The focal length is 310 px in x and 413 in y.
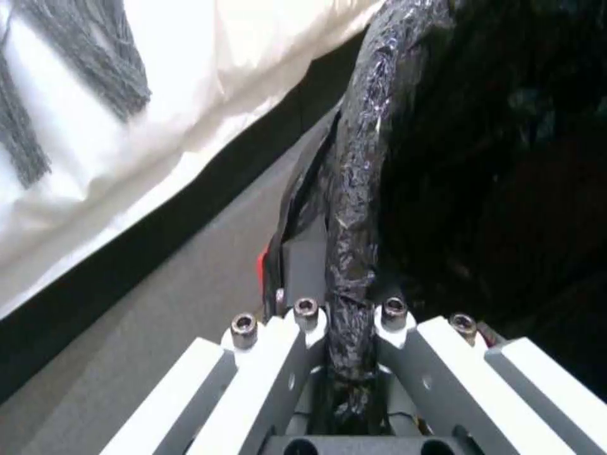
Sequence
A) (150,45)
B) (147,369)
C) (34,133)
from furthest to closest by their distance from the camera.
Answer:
(147,369), (150,45), (34,133)

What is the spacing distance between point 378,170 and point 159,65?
0.789ft

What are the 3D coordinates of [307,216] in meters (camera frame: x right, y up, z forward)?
(0.001, 0.004, 0.136)

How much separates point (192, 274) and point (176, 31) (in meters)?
0.243

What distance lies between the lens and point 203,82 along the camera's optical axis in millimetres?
315

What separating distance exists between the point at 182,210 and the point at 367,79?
340mm

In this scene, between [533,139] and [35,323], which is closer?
[533,139]

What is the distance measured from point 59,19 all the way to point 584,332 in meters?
0.389

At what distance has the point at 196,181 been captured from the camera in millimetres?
403

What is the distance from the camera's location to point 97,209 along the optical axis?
0.839 ft

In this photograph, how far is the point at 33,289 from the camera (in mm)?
251

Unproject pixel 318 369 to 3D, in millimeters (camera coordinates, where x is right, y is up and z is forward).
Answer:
(4, -33, 98)

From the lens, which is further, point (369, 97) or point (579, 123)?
point (579, 123)

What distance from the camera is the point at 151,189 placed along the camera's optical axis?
295mm

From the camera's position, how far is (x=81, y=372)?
14.06 inches

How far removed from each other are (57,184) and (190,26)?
0.155 metres

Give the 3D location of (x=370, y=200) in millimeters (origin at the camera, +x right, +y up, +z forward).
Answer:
(21, 7, 101)

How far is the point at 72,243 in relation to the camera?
10.07 inches

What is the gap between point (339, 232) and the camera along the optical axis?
10.0 cm

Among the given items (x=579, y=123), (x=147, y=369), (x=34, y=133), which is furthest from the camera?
(x=147, y=369)

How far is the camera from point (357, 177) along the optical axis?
101 mm

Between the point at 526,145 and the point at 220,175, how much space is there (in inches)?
14.11

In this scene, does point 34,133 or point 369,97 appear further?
point 34,133
